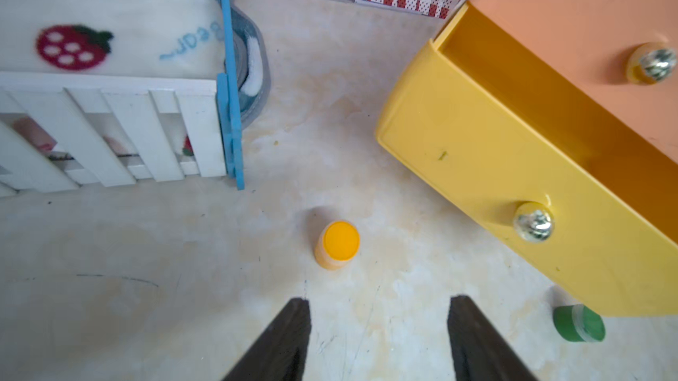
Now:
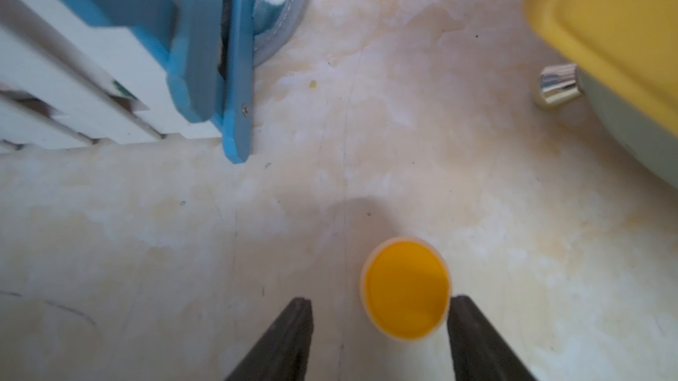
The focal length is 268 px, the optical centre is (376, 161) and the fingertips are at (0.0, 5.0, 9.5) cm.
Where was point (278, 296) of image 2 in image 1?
[269, 261]
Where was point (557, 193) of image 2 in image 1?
[409, 199]
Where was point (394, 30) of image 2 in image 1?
[322, 110]
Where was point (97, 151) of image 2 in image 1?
[139, 186]
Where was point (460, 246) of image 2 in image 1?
[362, 227]
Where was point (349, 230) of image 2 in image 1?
[305, 224]
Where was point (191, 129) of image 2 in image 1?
[210, 171]
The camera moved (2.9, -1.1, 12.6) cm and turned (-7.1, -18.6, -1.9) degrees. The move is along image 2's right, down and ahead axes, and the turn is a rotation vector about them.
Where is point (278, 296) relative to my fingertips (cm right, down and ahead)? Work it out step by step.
Same point in image 1: (269, 261)
Lens distortion: small
With the camera's turn undone = (269, 261) rotated by (7.1, 18.6, 1.9) degrees = (361, 217)
Disparity in x = 361 − 278 = 83 px
Pixels from centre = 361 − 376 = -15 px
Depth = (focal length × move right − pixels from centre × move ahead) / disparity = (268 × 2.9 − (-15) × 12.6) / 83 = (777.2 − (-189)) / 83 = 966.2 / 83 = 11.6 cm
Right of the camera ≈ -4.3 cm
Down from the camera ≈ 5.5 cm
From the fingertips = (right, down, depth) − fingertips = (-4.3, 5.5, 11.6) − (0.0, 5.0, 9.5) = (-4.3, 0.5, 2.1) cm
Would closing now pinch that exact spot? no
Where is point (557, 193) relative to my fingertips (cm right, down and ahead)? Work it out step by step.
Same point in image 1: (409, 199)
Lens distortion: small
With the camera's turn undone = (409, 199) rotated by (7.1, 18.6, 1.9) degrees = (503, 170)
Disparity in x = 503 − 557 = -54 px
Pixels from centre = 503 − 376 = 127 px
Depth = (focal length × move right − pixels from centre × move ahead) / disparity = (268 × 2.9 − 127 × 12.6) / (-54) = (777.2 − 1600.2) / (-54) = -823 / (-54) = 15.2 cm
Right of the camera = (x − centre x) × depth / focal length = (557 − 376) × 15.2 / 268 = 10.3 cm
Down from the camera = (y − centre y) × depth / focal length = (193 − 161) × 15.2 / 268 = 1.8 cm
From the fingertips = (right, down, depth) − fingertips = (10.3, 1.8, 15.2) − (0.0, 5.0, 9.5) = (10.3, -3.2, 5.7) cm
Would closing now pinch that exact spot? no
